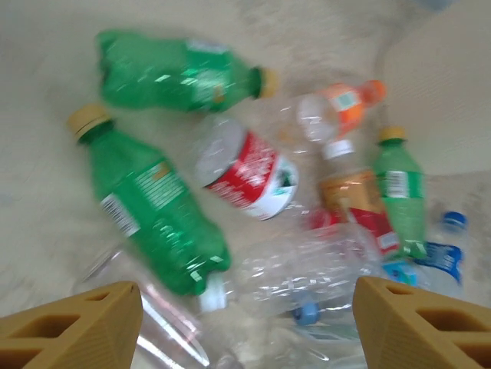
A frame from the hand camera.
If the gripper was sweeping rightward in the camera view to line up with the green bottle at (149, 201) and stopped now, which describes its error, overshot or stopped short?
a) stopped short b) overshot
b
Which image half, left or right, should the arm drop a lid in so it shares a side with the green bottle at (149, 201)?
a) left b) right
a
